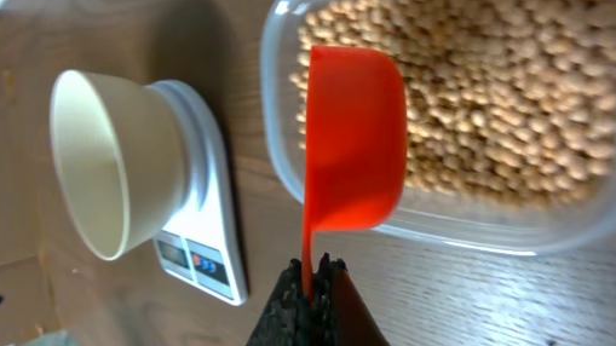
Euclidean distance the surface at [183, 182] to the surface at [80, 278] ... 63 cm
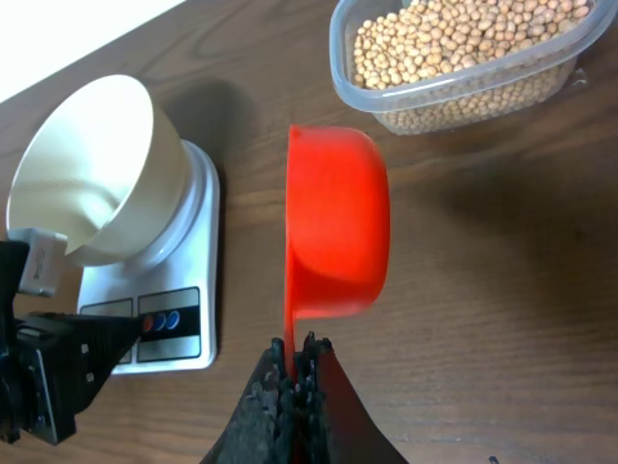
Euclidean distance the surface at [328, 59] to the surface at [290, 94] ... 5 cm
